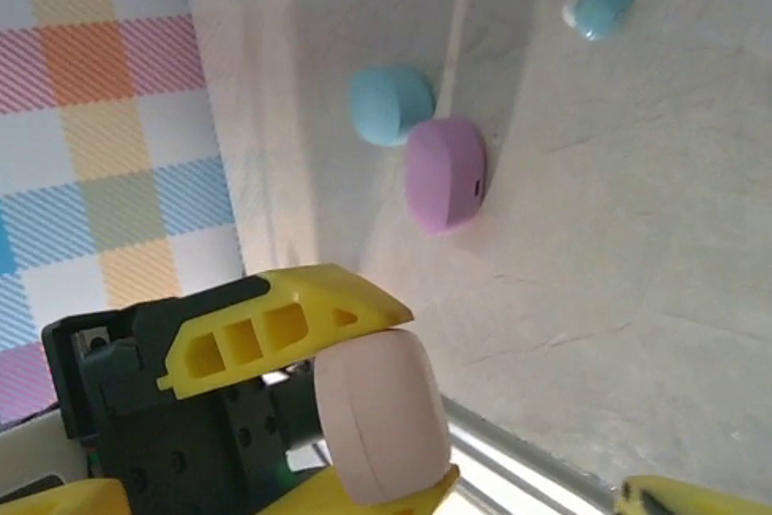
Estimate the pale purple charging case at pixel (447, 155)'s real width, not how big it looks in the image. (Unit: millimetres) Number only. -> 41
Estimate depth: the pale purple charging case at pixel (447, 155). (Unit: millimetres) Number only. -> 293
